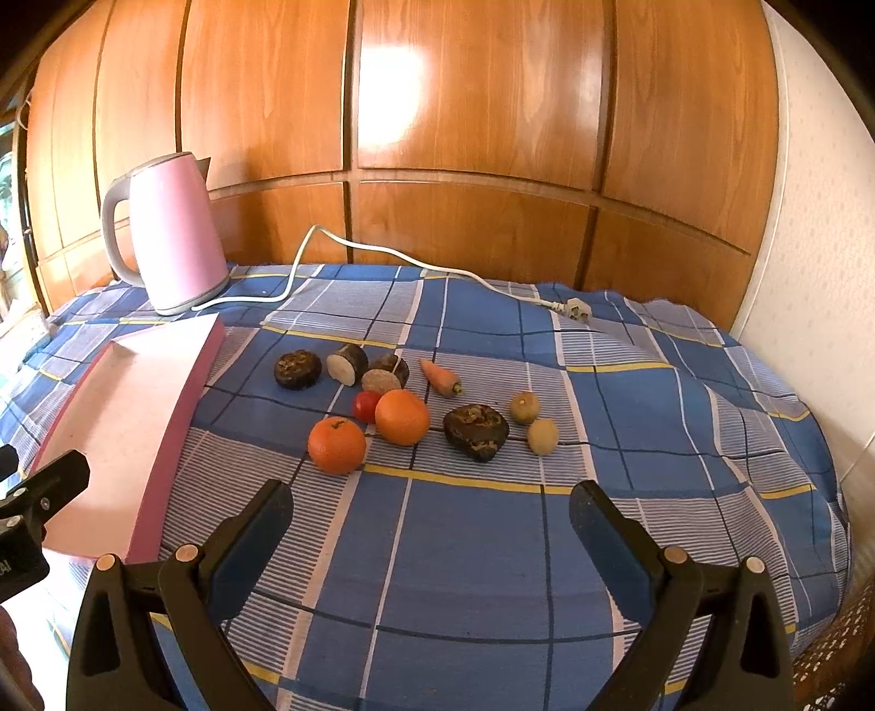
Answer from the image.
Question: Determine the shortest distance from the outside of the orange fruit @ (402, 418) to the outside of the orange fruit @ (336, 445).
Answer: 18 millimeters

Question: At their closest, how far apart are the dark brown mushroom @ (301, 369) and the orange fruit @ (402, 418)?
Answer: 80 millimeters

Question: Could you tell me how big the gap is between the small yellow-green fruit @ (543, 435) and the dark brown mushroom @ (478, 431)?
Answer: 17 millimeters

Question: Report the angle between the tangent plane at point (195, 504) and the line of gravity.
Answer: 90°

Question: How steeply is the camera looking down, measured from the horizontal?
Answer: 34°

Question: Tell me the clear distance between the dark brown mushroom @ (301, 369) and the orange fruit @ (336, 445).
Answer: 77 millimeters

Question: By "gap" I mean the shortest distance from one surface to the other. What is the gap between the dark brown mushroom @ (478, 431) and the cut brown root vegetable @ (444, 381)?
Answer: 36 millimeters

